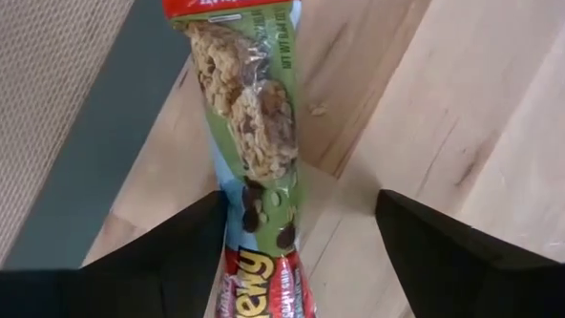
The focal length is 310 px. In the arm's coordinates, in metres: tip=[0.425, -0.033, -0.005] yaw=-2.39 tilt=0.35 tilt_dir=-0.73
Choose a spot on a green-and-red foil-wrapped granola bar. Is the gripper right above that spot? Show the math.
Green-and-red foil-wrapped granola bar: at (249, 119)
Going straight down, the gripper lands at: (303, 200)
Gap right in the image ≈ -0.017 m
Gap up in the image ≈ 0.028 m
Image right, in the arm's axes = (cos(yaw), sin(yaw)) = (cos(-2.39), sin(-2.39)) = (-0.731, -0.683)
Image up, in the arm's axes = (-sin(yaw), cos(yaw)) = (0.683, -0.731)
Move = gap right × image right + gap up × image up = -0.017 × (-0.731, -0.683) + 0.028 × (0.683, -0.731) = (0.032, -0.009) m
New position = tip + move = (0.425, -0.033) + (0.032, -0.009) = (0.457, -0.042) m
Distance to move = √(0.032² + (-0.009)²) = 0.033 m
Lined up (within 0.02 m)? 0.033 ≥ 0.02, so no
